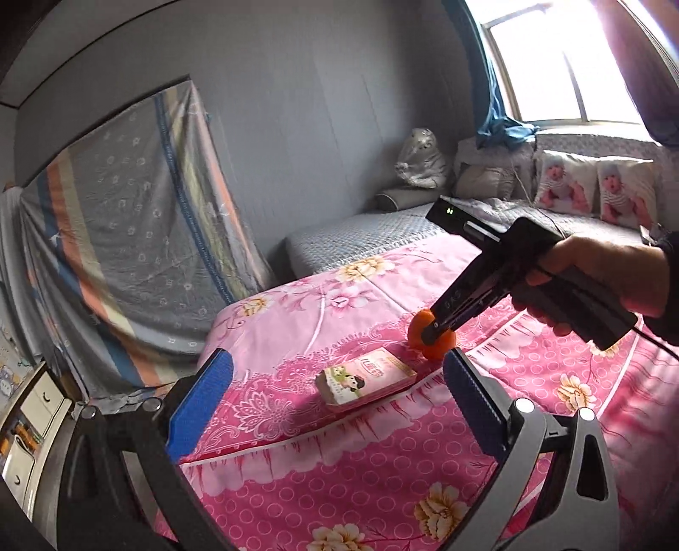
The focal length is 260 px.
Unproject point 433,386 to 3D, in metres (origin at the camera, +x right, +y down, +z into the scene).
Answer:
(0.100, 0.119, 0.249)

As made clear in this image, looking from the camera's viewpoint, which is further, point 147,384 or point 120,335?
point 147,384

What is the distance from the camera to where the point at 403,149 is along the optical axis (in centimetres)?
176.8

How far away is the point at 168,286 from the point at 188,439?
142.6cm

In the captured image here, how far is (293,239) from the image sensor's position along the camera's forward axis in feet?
5.55

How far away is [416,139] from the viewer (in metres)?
1.70

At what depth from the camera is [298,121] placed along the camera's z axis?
1677 mm

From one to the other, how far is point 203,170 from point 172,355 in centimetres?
106.0

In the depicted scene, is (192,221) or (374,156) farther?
(374,156)

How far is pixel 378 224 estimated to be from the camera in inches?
60.30

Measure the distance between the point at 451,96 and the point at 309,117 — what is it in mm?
1532

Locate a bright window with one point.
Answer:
(551,64)

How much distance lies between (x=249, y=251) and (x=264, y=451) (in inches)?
50.27

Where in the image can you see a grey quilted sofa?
[361,237]

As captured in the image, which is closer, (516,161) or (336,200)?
(516,161)

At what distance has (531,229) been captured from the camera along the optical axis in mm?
150

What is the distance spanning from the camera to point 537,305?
0.556 ft

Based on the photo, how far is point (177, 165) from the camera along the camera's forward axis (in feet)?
3.48

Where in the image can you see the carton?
(365, 378)

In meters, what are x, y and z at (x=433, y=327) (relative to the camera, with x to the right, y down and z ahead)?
(0.101, 0.056, 0.264)
